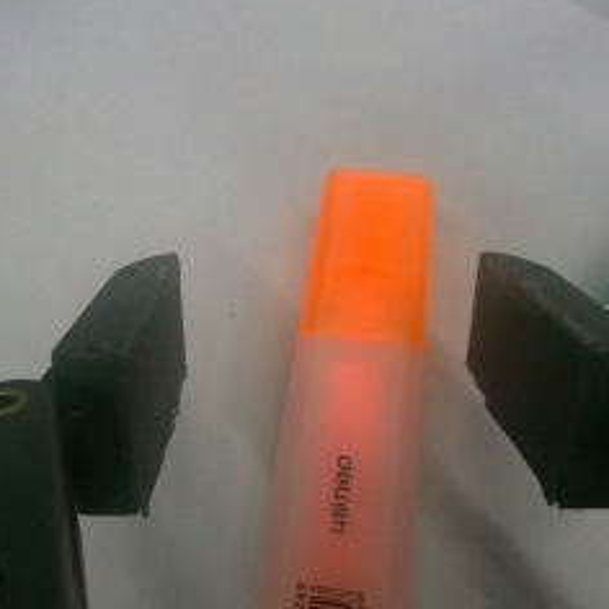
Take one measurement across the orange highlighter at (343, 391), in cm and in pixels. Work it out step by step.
Physical span ≈ 2.3 cm
Edge pixels: (291, 388), (419, 396)
Span in the image = √((419 - 291)² + (396 - 388)²) = 128 px
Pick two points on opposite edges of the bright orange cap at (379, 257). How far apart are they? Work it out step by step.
Physical span ≈ 2.3 cm
Edge pixels: (312, 249), (428, 264)
Span in the image = √((428 - 312)² + (264 - 249)²) = 117 px
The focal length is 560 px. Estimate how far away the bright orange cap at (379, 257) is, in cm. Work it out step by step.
Distance from the camera = focal length × physical span / span in the image = 560 × 2.3 / 117 = 11.0 cm
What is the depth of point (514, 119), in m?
0.145
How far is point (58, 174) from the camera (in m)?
0.145
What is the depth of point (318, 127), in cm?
14.8
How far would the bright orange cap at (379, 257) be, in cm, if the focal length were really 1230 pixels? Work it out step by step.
Distance from the camera = focal length × physical span / span in the image = 1230 × 2.3 / 117 = 24.2 cm
